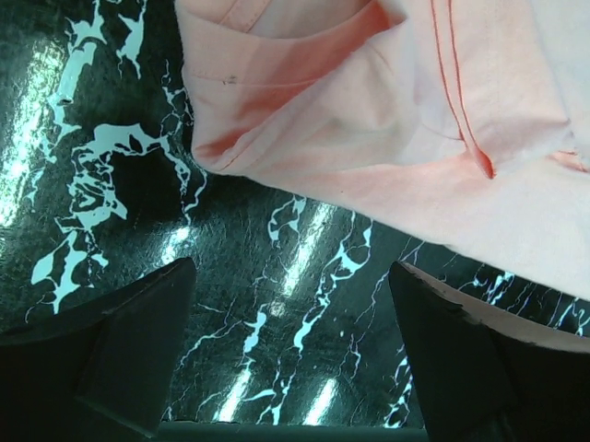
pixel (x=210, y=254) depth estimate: 186 mm
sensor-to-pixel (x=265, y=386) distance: 236 mm
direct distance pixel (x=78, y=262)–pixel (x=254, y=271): 85 mm
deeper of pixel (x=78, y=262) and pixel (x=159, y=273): pixel (x=78, y=262)
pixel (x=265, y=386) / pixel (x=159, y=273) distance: 147 mm
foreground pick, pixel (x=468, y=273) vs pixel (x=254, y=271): pixel (x=254, y=271)
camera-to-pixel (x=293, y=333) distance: 228 mm
